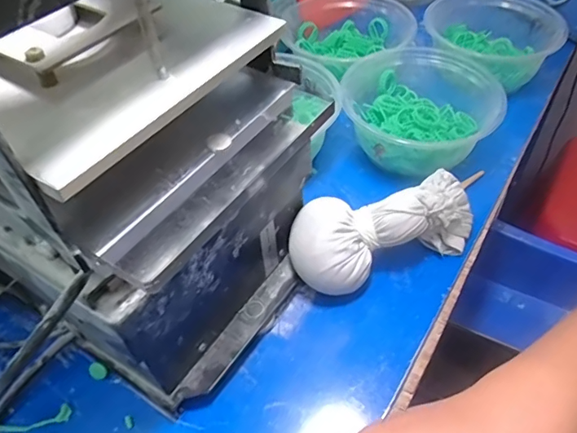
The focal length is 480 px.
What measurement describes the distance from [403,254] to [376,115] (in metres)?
0.133

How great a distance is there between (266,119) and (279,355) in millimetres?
160

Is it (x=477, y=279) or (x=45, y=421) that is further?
(x=477, y=279)

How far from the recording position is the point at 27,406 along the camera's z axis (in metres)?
0.311

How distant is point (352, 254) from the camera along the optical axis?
1.059 feet

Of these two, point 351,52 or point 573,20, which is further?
point 573,20

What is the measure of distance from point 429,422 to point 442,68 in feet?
1.112

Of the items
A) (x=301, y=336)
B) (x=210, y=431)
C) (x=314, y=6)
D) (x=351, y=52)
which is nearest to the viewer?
(x=210, y=431)

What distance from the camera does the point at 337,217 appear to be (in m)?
0.324

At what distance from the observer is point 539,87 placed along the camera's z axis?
0.483m

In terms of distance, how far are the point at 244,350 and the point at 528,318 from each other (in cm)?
29.9

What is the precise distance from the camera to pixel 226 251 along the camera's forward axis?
27.1 centimetres

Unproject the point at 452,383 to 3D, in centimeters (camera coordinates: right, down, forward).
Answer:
(15.8, 16.0, 45.0)

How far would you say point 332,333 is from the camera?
0.326 m

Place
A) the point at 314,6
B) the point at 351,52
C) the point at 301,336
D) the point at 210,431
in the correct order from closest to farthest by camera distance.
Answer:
the point at 210,431, the point at 301,336, the point at 351,52, the point at 314,6

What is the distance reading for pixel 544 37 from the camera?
491mm

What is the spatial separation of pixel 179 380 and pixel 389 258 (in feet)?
0.554

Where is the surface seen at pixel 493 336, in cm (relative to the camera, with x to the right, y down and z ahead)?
(19.4, 11.3, 44.1)

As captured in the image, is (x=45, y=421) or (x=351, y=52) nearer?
(x=45, y=421)

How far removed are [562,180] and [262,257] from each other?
2.053 feet

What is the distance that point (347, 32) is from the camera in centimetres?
50.9

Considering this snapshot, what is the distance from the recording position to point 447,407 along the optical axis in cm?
21.5

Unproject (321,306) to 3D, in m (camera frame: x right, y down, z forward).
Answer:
(0.024, 0.064, 0.340)
